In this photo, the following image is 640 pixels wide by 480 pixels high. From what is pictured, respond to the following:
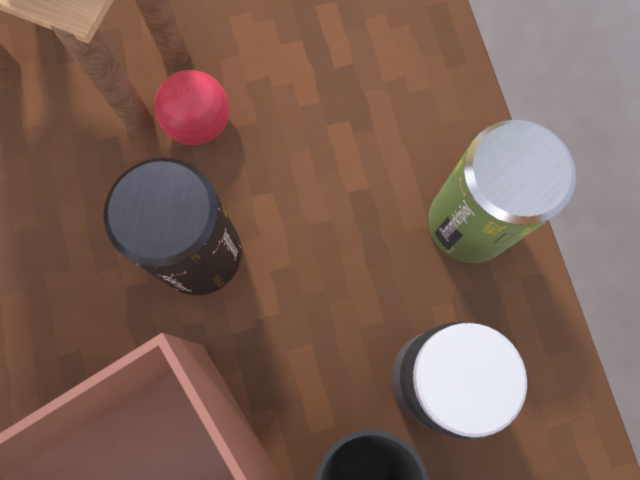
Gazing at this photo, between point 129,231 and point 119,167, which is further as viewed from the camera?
point 119,167

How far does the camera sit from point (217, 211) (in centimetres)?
33.6

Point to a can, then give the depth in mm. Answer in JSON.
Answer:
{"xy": [501, 191], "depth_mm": 337}

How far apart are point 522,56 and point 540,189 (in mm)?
742

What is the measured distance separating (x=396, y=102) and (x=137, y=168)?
0.235 meters

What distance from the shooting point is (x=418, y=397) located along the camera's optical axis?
1.113ft

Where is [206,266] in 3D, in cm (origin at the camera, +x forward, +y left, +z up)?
(36.6, 7.2, -1.7)

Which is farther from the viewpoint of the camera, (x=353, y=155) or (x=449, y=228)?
(x=353, y=155)

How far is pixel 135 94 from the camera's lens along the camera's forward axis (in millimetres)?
429

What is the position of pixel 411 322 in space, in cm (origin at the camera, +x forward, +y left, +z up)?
(44.0, -6.9, -6.3)

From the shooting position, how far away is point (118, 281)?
0.445m

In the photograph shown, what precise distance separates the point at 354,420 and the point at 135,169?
0.767 ft

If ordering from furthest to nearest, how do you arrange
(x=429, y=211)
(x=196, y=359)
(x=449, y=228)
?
1. (x=429, y=211)
2. (x=449, y=228)
3. (x=196, y=359)

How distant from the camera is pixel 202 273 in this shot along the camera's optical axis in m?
0.374

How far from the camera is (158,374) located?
0.401 m

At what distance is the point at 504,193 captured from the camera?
33.6 centimetres

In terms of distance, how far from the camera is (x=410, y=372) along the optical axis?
13.89 inches

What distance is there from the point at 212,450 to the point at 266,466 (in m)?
0.052
